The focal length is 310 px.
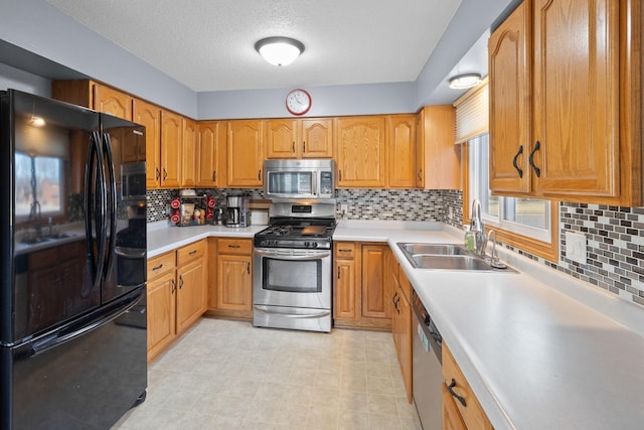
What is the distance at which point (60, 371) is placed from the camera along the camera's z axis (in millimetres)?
1386

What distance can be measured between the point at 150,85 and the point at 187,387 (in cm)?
235

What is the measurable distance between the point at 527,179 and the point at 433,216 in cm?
227

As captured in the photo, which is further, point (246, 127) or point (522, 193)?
point (246, 127)

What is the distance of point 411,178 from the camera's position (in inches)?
121

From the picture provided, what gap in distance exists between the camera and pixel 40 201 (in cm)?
129

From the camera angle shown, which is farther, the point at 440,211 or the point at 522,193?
the point at 440,211

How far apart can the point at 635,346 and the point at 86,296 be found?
208 cm

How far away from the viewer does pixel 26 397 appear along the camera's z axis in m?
1.26

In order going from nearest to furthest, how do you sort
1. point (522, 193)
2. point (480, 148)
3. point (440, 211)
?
point (522, 193), point (480, 148), point (440, 211)

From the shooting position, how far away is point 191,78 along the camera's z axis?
293cm

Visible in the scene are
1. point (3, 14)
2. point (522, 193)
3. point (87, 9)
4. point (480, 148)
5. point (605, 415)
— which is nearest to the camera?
point (605, 415)

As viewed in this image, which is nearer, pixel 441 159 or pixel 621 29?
pixel 621 29

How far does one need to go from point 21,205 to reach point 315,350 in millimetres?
2071

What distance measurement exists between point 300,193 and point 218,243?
934mm

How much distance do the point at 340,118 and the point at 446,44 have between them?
1.30m

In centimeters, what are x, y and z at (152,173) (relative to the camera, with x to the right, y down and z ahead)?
(-145, -35, 270)

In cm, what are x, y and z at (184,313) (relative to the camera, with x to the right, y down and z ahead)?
(-118, 85, 270)

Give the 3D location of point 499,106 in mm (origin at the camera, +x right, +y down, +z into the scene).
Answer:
(701, -429, 1240)

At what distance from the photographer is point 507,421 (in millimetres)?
596

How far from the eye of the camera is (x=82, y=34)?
195 cm

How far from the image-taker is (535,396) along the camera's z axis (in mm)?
646

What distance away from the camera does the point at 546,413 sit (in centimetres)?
59
